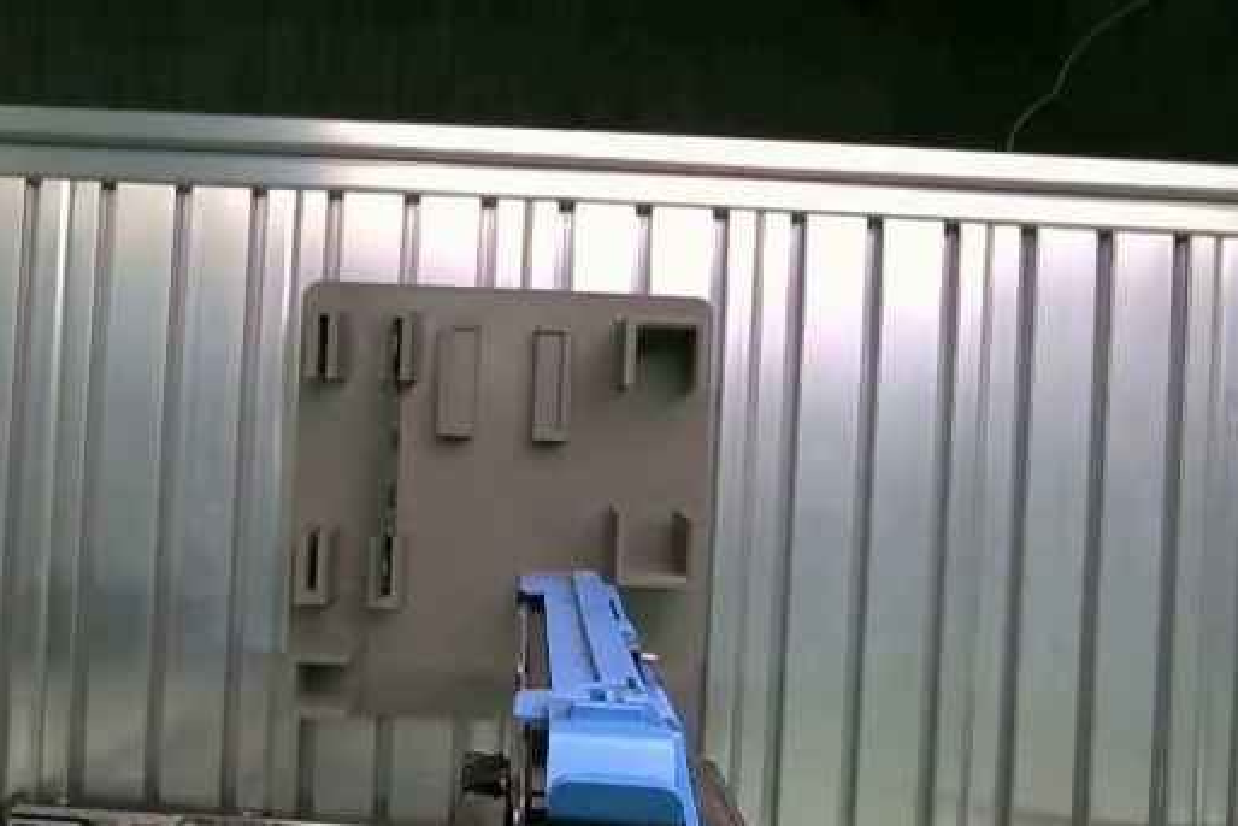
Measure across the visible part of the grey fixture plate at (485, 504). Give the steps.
Actual size ≈ 21.5 cm
Edges: (490, 716), (515, 290)
Size in pixels = sqrt((515 - 490)^2 + (716 - 290)^2) = 427 px
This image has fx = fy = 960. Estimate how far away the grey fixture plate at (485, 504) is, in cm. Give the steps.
Depth = focal length * actual size / size in pixels = 960 * 21.5 / 427 = 48.3 cm
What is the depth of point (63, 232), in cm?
49.0
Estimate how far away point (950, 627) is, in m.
0.489
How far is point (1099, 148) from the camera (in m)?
1.304
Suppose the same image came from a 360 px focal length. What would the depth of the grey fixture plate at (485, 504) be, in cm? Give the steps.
Depth = focal length * actual size / size in pixels = 360 * 21.5 / 427 = 18.1 cm
